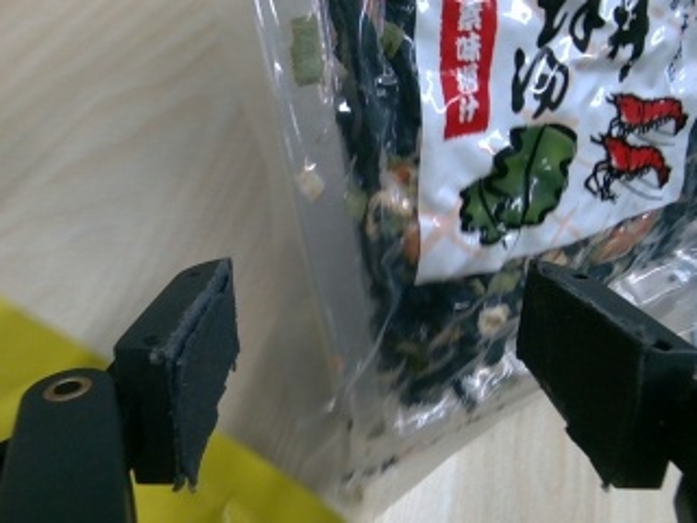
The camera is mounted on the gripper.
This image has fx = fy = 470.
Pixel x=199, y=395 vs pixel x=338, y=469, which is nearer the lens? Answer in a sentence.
Comparing pixel x=199, y=395 with pixel x=338, y=469, the nearer to the camera is pixel x=199, y=395.
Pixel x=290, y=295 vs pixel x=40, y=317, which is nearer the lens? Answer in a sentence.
Comparing pixel x=290, y=295 with pixel x=40, y=317, the nearer to the camera is pixel x=40, y=317.
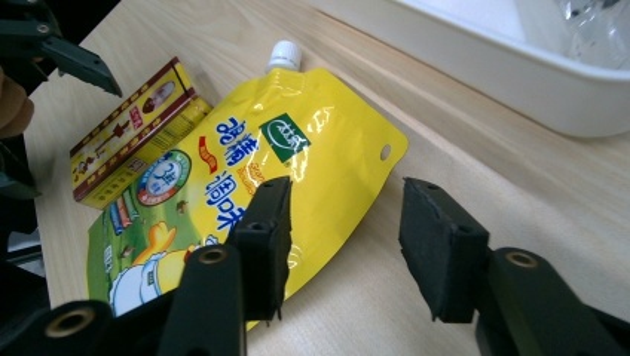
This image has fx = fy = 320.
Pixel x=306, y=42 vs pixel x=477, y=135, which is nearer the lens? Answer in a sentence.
Comparing pixel x=306, y=42 with pixel x=477, y=135, the nearer to the camera is pixel x=477, y=135.
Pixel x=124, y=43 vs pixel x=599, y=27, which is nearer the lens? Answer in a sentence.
Comparing pixel x=124, y=43 with pixel x=599, y=27, the nearer to the camera is pixel x=599, y=27.
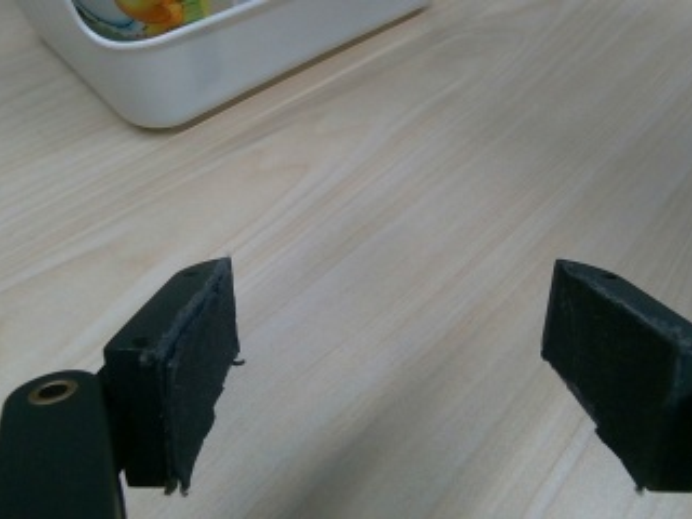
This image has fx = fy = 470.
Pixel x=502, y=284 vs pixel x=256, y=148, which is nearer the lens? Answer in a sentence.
Comparing pixel x=502, y=284 with pixel x=256, y=148, the nearer to the camera is pixel x=502, y=284.
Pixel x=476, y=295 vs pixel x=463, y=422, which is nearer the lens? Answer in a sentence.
Comparing pixel x=476, y=295 with pixel x=463, y=422, the nearer to the camera is pixel x=463, y=422.
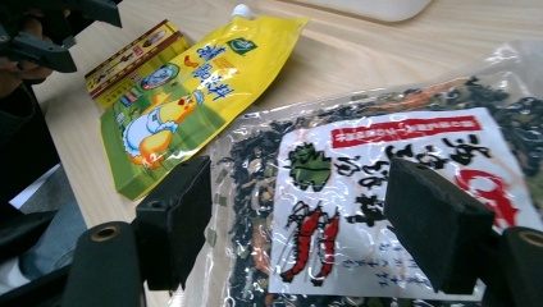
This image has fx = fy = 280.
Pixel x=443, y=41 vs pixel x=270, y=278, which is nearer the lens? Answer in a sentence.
Comparing pixel x=443, y=41 with pixel x=270, y=278, the nearer to the camera is pixel x=270, y=278.
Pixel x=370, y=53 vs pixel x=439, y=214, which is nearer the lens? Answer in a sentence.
Comparing pixel x=370, y=53 with pixel x=439, y=214, the nearer to the camera is pixel x=439, y=214.
